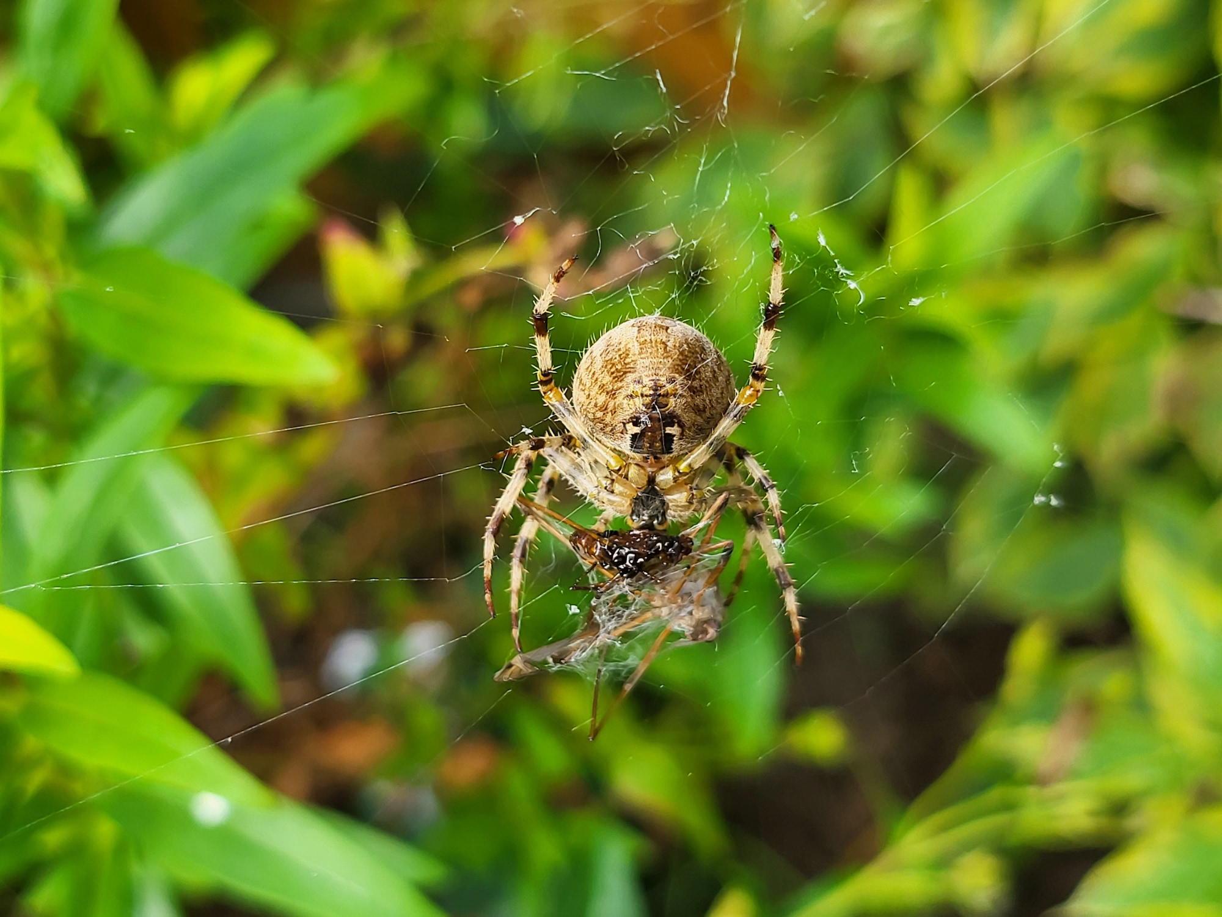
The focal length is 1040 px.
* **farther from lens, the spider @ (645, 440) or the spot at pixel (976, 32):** The spot at pixel (976, 32)
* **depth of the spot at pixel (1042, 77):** 100 mm
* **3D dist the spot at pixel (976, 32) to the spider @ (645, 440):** 53 mm
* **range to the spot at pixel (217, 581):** 77 mm
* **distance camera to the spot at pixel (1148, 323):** 98 mm
